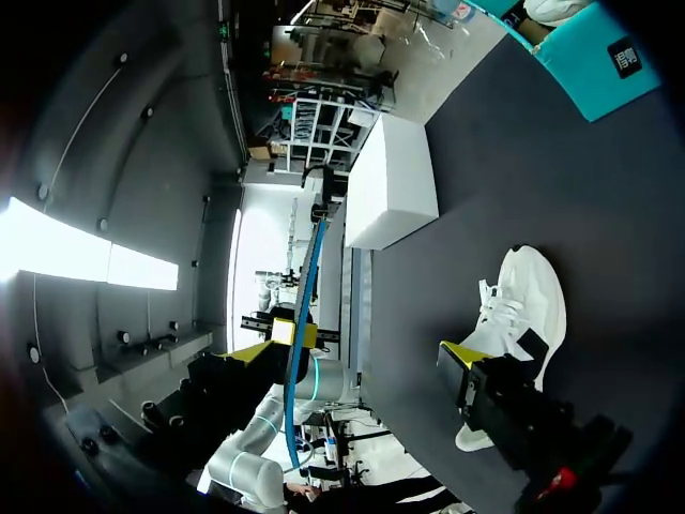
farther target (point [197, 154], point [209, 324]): Point [209, 324]
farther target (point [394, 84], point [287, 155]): Point [287, 155]
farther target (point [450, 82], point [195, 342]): Point [195, 342]
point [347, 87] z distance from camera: 8.2 ft
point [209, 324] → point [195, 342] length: 2.6 ft
